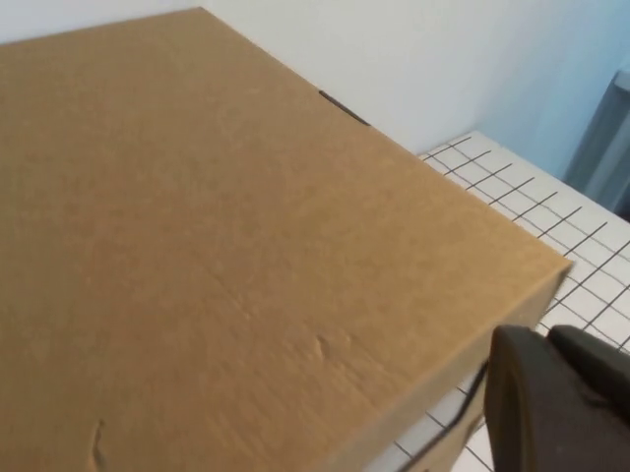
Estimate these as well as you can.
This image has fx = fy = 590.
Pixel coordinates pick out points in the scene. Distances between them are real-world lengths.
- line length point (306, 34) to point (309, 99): 221 mm
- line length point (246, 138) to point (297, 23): 268 mm
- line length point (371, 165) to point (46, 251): 188 mm
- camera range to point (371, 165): 364 mm
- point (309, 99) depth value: 412 mm
